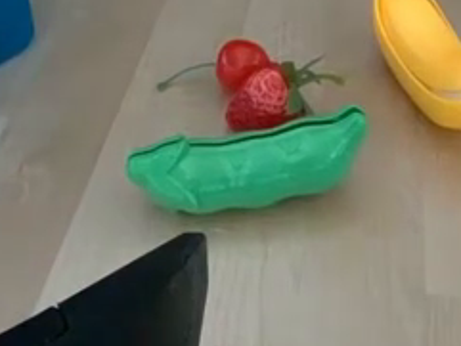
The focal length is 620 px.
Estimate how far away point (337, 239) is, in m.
0.238
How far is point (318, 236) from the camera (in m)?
0.239
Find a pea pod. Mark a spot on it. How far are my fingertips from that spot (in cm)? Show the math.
Where the fingertips would meet: at (367, 265), depth ~ 11.0 cm
Pea pod: at (241, 171), depth ~ 22.8 cm
Ahead = object depth - fingertip depth = 22.8 - 11.0 = 11.8 cm
Right of the fingertips ~ -3.5 cm
Down from the fingertips ~ -1.4 cm
Distance = sqrt(ahead**2 + right**2 + down**2) = sqrt(11.8**2 + (-3.5)**2 + (-1.4)**2) = 12.4 cm
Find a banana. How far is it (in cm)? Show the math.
Pixel: (454, 85)
Edge pixels: (400, 82), (455, 31)
Apparent span = sqrt((455 - 400)**2 + (82 - 31)**2) = 75 px
Physical span ~ 3.2 cm
Depth = focal length * physical span / apparent span = 620 * 3.2 / 75 = 26.5 cm
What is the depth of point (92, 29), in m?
0.322
